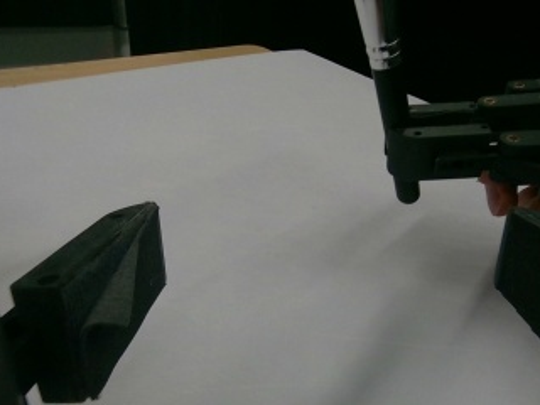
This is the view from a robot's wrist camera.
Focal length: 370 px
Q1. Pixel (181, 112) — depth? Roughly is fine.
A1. Roughly 0.34m.

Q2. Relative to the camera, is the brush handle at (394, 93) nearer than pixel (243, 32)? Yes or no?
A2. Yes.

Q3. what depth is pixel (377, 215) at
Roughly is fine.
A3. Roughly 0.25m.

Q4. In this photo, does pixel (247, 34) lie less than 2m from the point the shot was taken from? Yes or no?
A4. Yes.

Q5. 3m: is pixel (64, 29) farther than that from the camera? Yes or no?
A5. No.

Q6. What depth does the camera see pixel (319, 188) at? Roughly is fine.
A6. Roughly 0.27m.

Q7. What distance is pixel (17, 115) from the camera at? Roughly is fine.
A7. Roughly 0.29m.

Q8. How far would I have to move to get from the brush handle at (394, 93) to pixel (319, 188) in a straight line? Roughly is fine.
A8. Roughly 0.13m.

